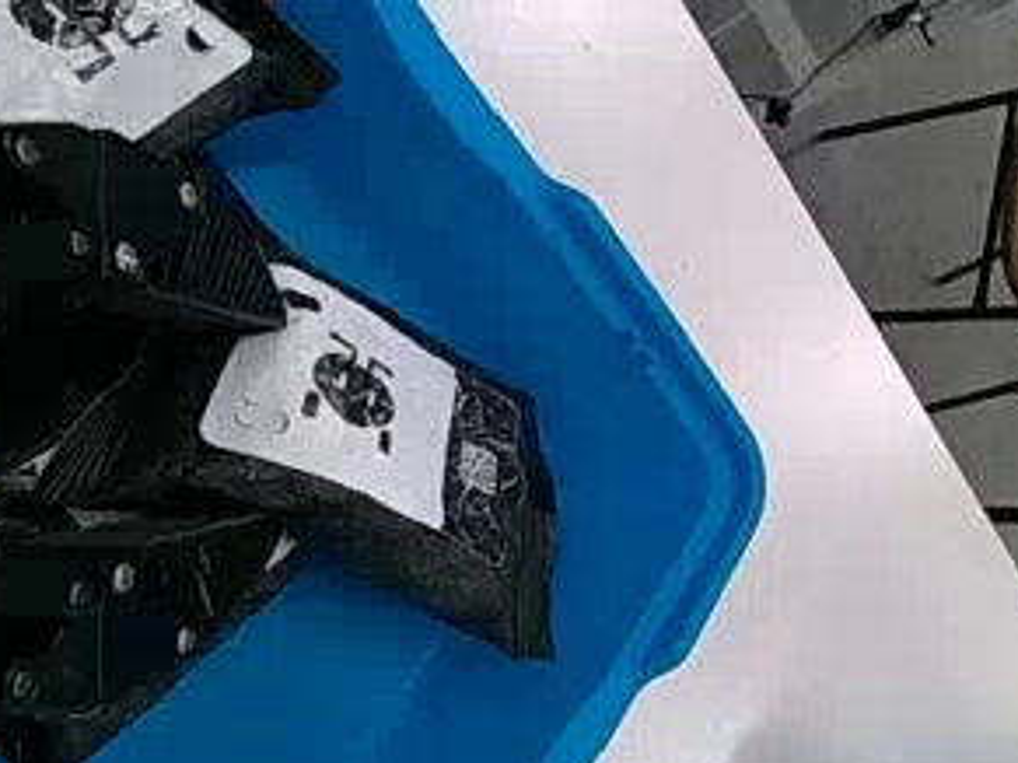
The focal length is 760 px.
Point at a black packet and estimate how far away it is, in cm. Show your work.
Location: (449, 537)
Edge pixels: (306, 539), (381, 310)
Size in the image = √((381 - 306)² + (539 - 310)²) = 241 px
True size ≈ 6.6 cm
Depth = focal length · true size / size in the image = 760 · 6.6 / 241 = 20.8 cm
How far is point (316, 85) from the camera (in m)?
0.206
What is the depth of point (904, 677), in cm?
41.8
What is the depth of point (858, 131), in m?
1.605
